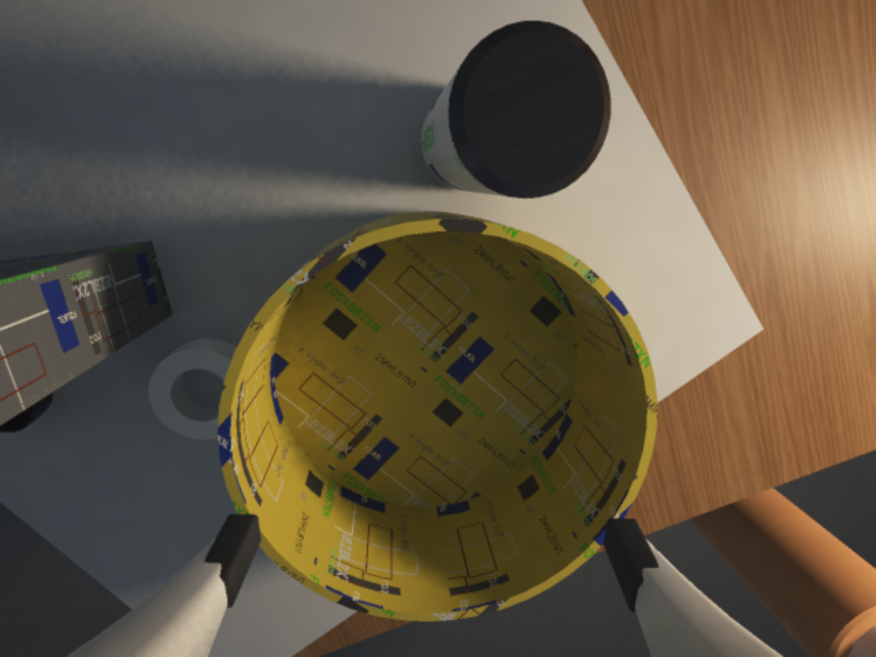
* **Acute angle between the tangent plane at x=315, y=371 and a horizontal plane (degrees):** 0
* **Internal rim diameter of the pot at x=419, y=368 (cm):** 19
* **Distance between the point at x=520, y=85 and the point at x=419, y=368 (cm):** 19
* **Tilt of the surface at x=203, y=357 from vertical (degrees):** 89
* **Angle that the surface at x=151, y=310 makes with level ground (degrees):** 90
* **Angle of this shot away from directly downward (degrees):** 17
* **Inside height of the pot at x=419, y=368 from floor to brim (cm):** 9
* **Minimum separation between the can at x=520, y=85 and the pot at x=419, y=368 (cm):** 1
